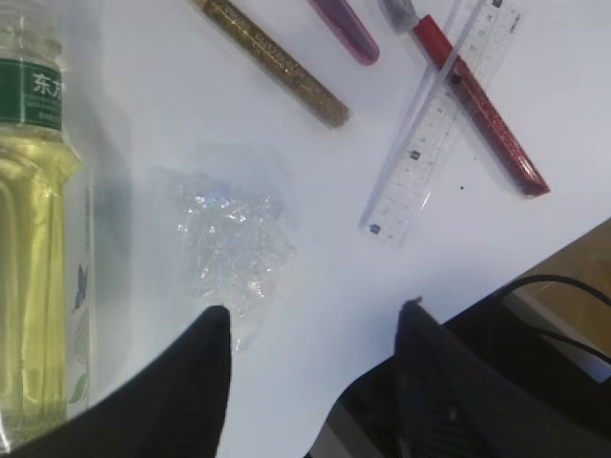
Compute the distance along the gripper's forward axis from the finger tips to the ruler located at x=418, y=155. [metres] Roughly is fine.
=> about 0.17m
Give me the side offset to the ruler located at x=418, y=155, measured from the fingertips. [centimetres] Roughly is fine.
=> 6cm to the right
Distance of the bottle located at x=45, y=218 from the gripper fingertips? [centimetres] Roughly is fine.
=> about 14cm
